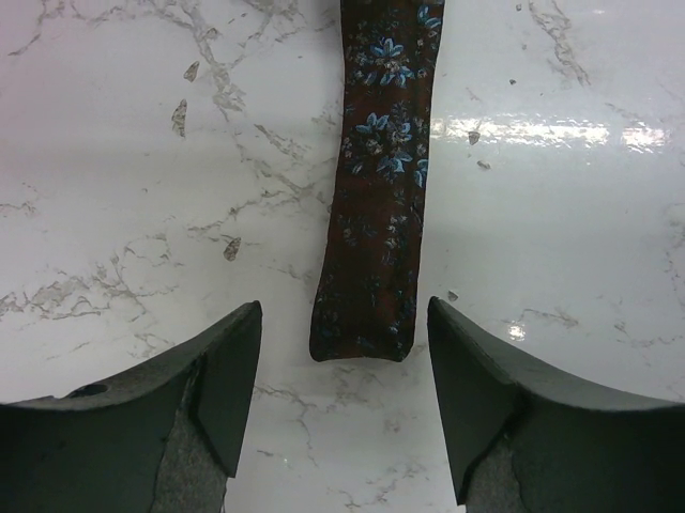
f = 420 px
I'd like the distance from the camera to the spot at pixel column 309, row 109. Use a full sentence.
The distance between the lens and the spot at pixel column 309, row 109 is 177 mm.
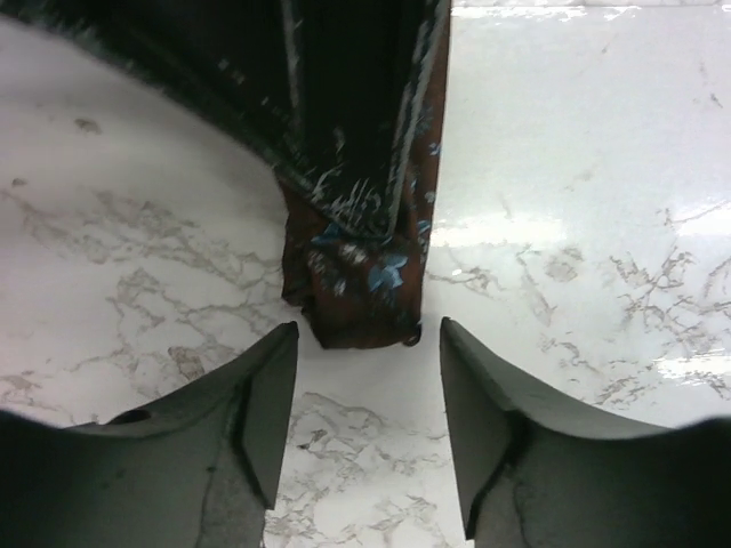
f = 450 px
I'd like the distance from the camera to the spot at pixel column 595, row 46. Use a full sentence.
The distance between the lens and the spot at pixel column 595, row 46 is 132 mm.
